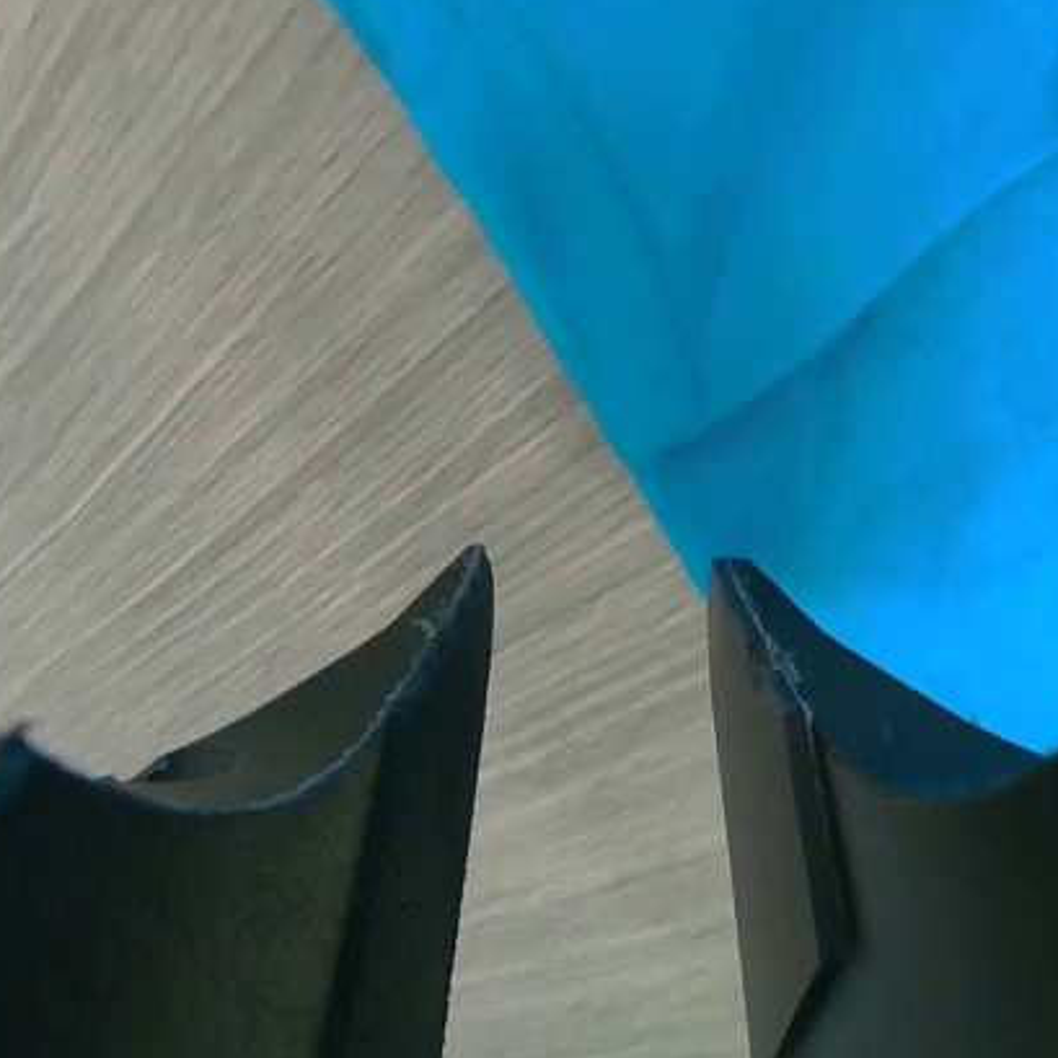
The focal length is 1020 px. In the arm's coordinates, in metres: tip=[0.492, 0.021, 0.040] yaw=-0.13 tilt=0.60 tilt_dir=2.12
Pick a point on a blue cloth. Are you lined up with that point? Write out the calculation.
Blue cloth: pixel (966, 190)
Where the gripper would land, going straight down: (660, 509)
Gap right in the image ≈ 0.041 m
Gap up in the image ≈ 0.055 m
Image right, in the arm's axes = (cos(yaw), sin(yaw)) = (cos(-0.13), sin(-0.13)) = (0.992, -0.130)
Image up, in the arm's axes = (-sin(yaw), cos(yaw)) = (0.130, 0.992)
Move = gap right · image right + gap up · image up = 0.041 · (0.992, -0.130) + 0.055 · (0.130, 0.992) = (0.048, 0.049) m
Goal = tip + move = (0.492, 0.021) + (0.048, 0.049) = (0.540, 0.070) m
Length of the move = √(0.048² + 0.049²) = 0.069 m
Lined up (within 0.02 m)? 0.069 ≥ 0.02, so no
